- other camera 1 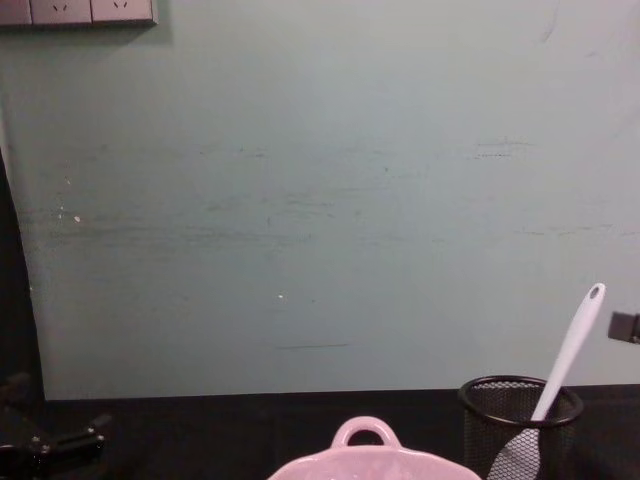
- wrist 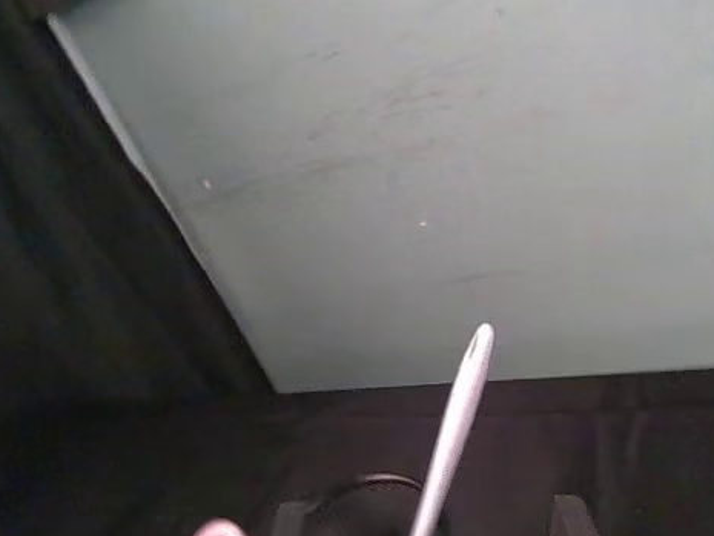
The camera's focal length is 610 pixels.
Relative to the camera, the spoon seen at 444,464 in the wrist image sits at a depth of 23.6 cm.
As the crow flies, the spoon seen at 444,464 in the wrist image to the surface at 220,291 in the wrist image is 84.1 cm.
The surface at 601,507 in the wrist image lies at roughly 34.1 cm from the camera.
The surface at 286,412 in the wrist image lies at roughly 57.8 cm from the camera.
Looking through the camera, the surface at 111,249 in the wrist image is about 95.1 cm away.
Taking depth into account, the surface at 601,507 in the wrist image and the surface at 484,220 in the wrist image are 45.9 cm apart.
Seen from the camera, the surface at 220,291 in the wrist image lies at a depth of 103.4 cm.
